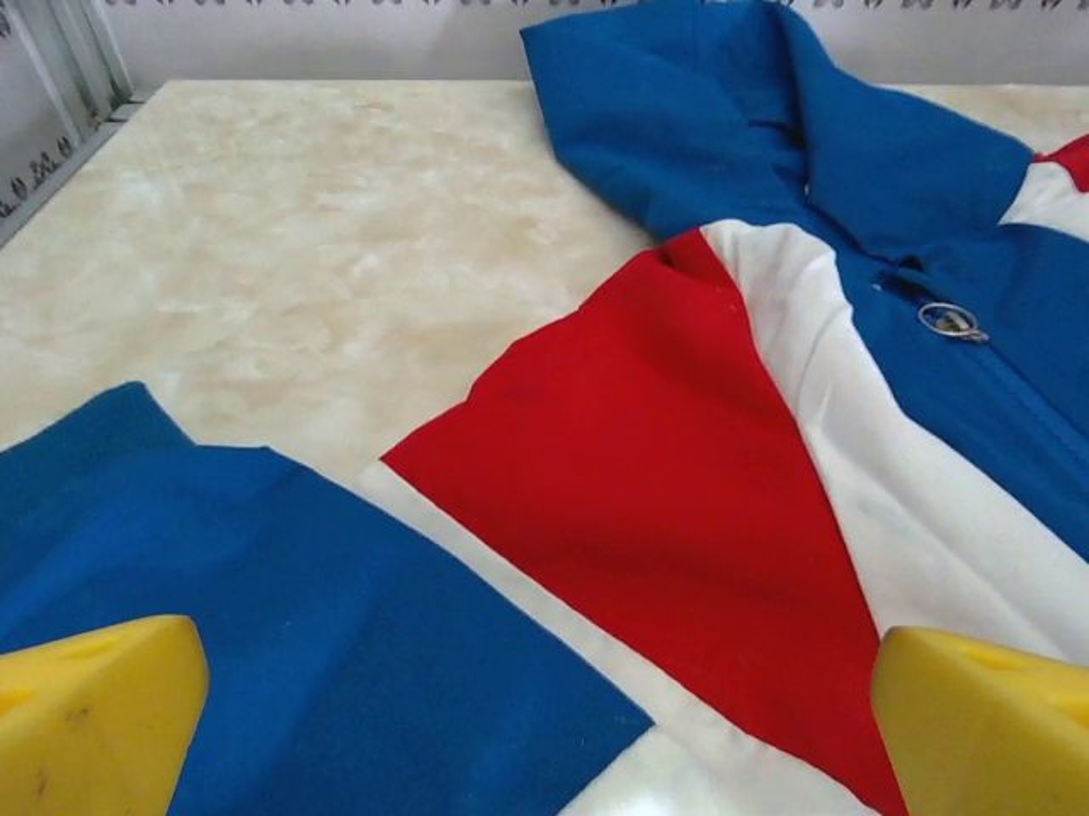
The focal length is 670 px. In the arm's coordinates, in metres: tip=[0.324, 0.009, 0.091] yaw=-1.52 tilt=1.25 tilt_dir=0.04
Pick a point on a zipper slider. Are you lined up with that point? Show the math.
Zipper slider: pixel (946, 318)
Spot straight below the gripper: (530, 780)
Gap right in the picture ~ 0.158 m
Gap up in the picture ~ 0.164 m
Picture right, in the arm's axes = (cos(yaw), sin(yaw)) = (cos(-1.52), sin(-1.52)) = (0.051, -0.999)
Picture up, in the arm's axes = (-sin(yaw), cos(yaw)) = (0.999, 0.051)
Move = gap right * picture right + gap up * picture up = 0.158 * (0.051, -0.999) + 0.164 * (0.999, 0.051) = (0.172, -0.149) m
Goal = tip + move = (0.324, 0.009) + (0.172, -0.149) = (0.496, -0.140) m
Distance to move = sqrt(0.172**2 + (-0.149)**2) = 0.228 m
Lined up (within 0.02 m)? 0.228 >= 0.02, so no
